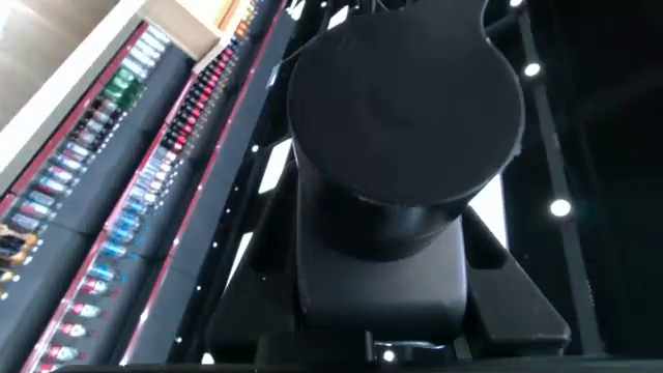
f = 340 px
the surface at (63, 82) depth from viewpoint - 0.48 meters
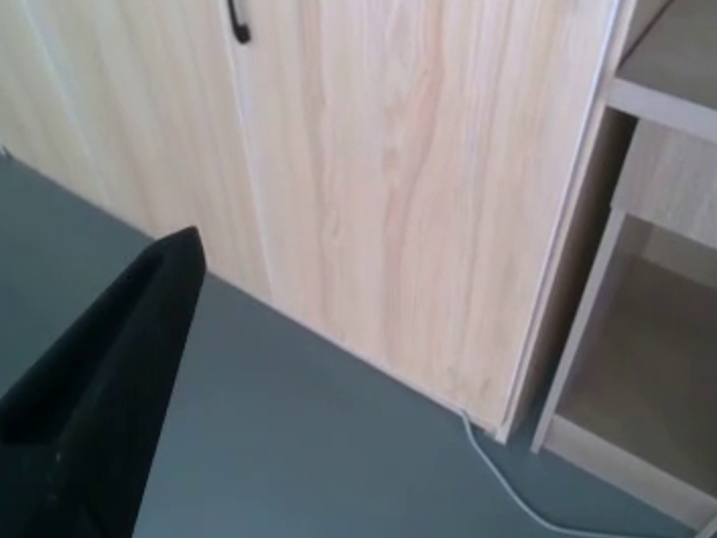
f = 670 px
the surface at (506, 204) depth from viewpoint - 0.72 meters
